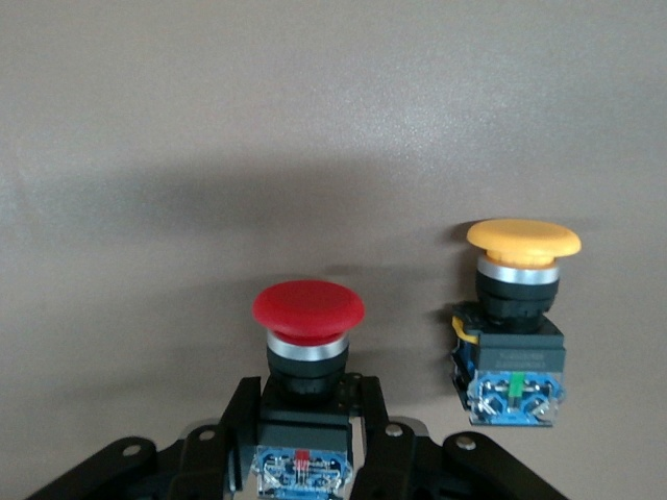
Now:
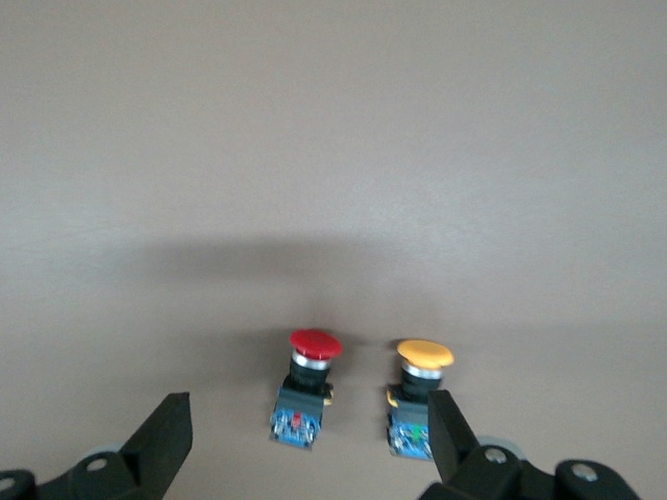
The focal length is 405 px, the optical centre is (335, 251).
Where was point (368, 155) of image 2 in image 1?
out of view
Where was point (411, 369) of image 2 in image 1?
[498, 271]
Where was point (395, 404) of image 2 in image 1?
[472, 339]
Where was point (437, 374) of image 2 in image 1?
[550, 274]
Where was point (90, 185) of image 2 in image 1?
out of view
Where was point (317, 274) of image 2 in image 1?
[300, 121]
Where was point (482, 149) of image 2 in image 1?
out of view
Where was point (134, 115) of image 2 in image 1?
out of view
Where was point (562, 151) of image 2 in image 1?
out of view
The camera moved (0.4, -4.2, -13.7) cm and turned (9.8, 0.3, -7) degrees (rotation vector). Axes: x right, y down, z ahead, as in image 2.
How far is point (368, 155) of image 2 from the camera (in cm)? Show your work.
Same point in image 1: out of view, so can't triangulate
Depth by eye: about 29.9 cm
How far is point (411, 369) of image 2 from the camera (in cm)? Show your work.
Same point in image 1: (498, 271)
Lens distortion: small
Without the rotation = (498, 271) rotated by (-9.8, -0.3, 7) degrees = (492, 362)
Shift in x = 492 - 411 = 81 px
Pixels from centre = 492 - 335 = 157 px
Depth = (focal length * move right - pixels from centre * move ahead) / shift = (405 * 0.4 - 157 * (-13.7)) / 81 = (162 - (-2150.9)) / 81 = 2312.9 / 81 = 28.6 cm
